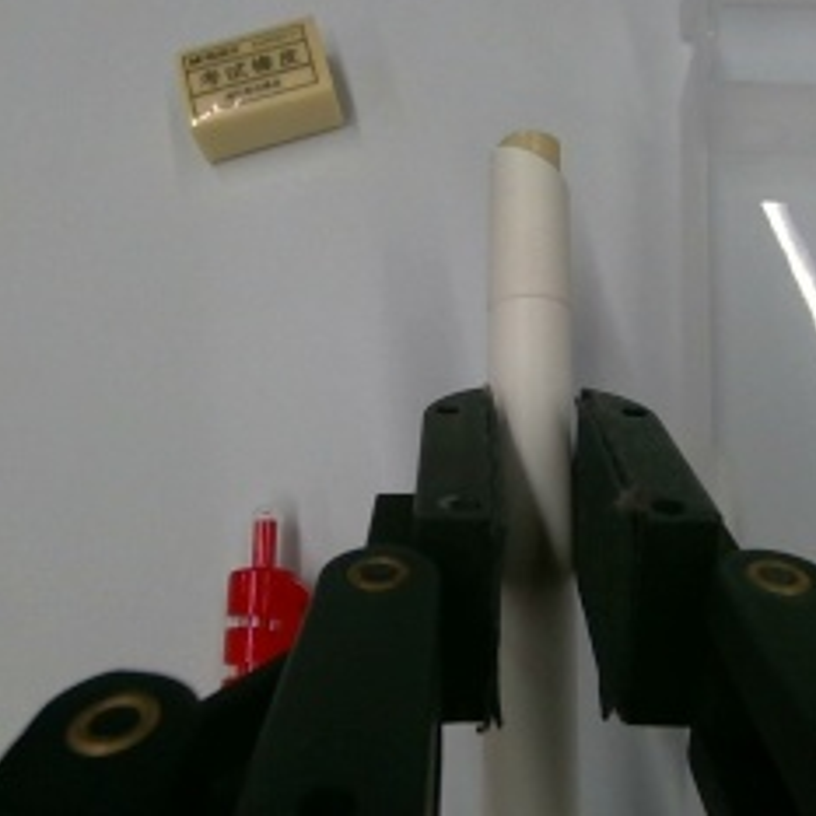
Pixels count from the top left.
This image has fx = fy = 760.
<question>Which way should a wrist camera swing, left or right, to re-center its view from the white cylindrical stick at pixel (534, 740) to the eraser at pixel (253, 78)?</question>
<answer>left</answer>
<question>Should a gripper that must stay clear of the white cylindrical stick at pixel (534, 740) avoid moving left from the red plastic click pen at pixel (264, 590), as seen by the camera?</question>
<answer>no</answer>
<question>In a per-half count of items, which half's total, right or left, does the eraser at pixel (253, 78) not add to?</question>
<answer>right</answer>
<question>If the camera fired its flash, would the red plastic click pen at pixel (264, 590) catch less of that light than the white cylindrical stick at pixel (534, 740)?</question>
<answer>yes</answer>
<question>Say the red plastic click pen at pixel (264, 590) is blown rightward. Does it drift toward the middle or the edge of the image?</question>
<answer>the middle</answer>
<question>Does the eraser at pixel (253, 78) fall short of being as far from the camera as the white cylindrical stick at pixel (534, 740)?</question>
<answer>no</answer>
